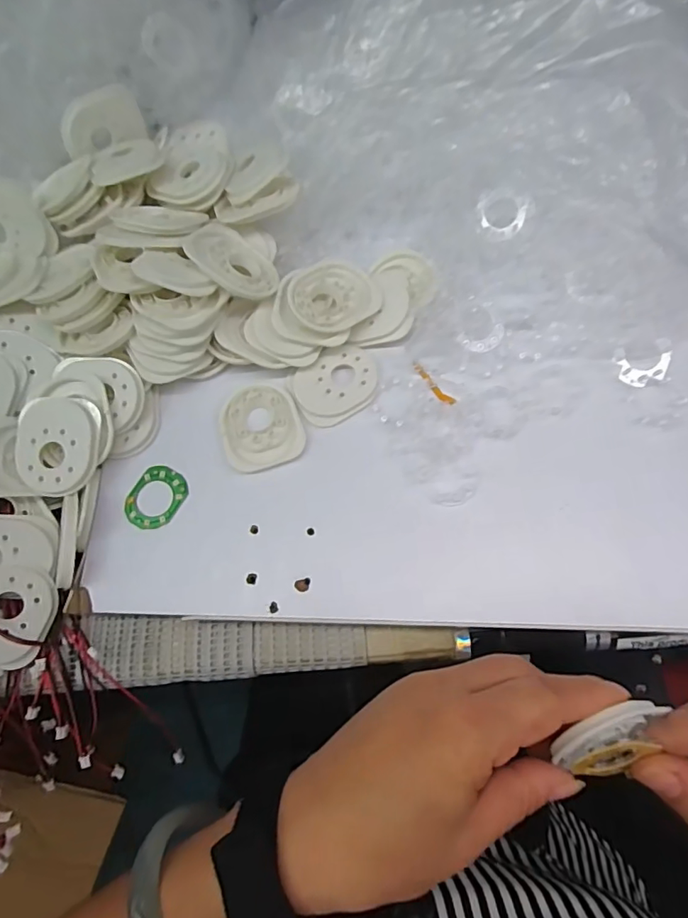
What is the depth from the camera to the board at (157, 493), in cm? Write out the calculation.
Edges: (175, 470), (135, 527)
Real span parallel to the image plane ≈ 4.2 cm
Apparent span = √((175 - 135)² + (527 - 470)²) = 70 px
Focal length ≈ 500 px
Depth = focal length × real span / apparent span = 500 × 4.2 / 70 = 30.0 cm
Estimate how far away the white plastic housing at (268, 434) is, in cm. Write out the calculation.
Edges: (261, 384), (261, 471)
Real span parallel to the image plane ≈ 5.5 cm
Apparent span = 471 - 384 = 87 px
Depth = focal length × real span / apparent span = 500 × 5.5 / 87 = 31.6 cm
